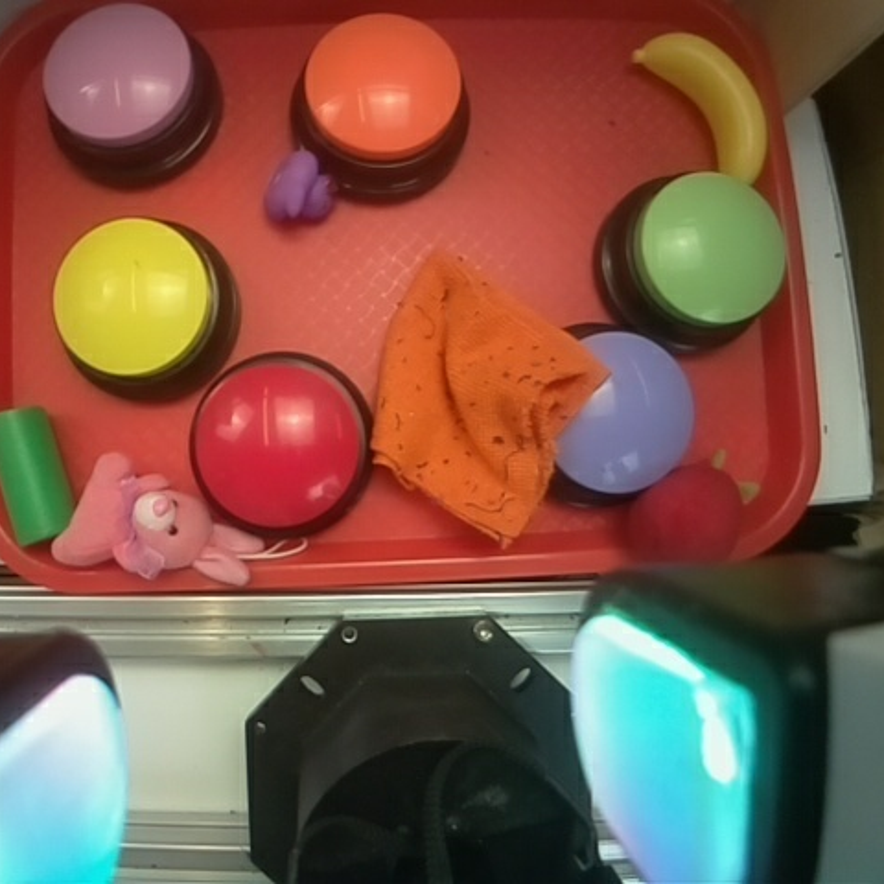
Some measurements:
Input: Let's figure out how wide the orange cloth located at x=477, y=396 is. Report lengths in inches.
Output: About 3.6 inches, judging by the image.
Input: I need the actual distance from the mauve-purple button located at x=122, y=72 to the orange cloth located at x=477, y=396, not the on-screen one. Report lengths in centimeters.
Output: My estimate is 21.9 centimeters.
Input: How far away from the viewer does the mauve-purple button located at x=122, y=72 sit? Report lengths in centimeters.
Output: Roughly 26.7 centimeters.
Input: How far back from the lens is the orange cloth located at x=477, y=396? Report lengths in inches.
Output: I'd say 10.3 inches.
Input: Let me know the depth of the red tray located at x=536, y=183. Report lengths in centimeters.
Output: It's roughly 29.9 centimeters from the lens.
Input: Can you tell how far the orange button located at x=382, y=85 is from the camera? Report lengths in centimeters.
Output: It's about 26.3 centimeters away.
